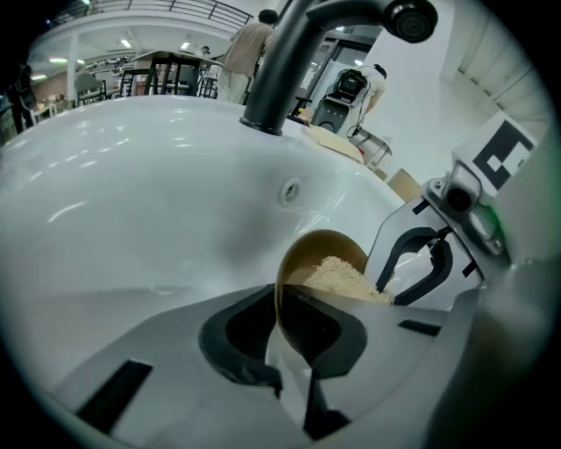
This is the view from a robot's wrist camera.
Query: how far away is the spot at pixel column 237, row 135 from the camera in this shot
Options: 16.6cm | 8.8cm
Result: 8.8cm
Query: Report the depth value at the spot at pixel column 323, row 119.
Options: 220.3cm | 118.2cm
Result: 118.2cm
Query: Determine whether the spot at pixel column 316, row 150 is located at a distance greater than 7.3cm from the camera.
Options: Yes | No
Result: Yes
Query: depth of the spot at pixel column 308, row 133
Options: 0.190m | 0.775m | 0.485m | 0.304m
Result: 0.190m
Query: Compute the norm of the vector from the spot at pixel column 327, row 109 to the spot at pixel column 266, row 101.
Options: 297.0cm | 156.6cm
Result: 156.6cm
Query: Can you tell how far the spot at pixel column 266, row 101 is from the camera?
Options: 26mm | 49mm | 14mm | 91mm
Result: 91mm
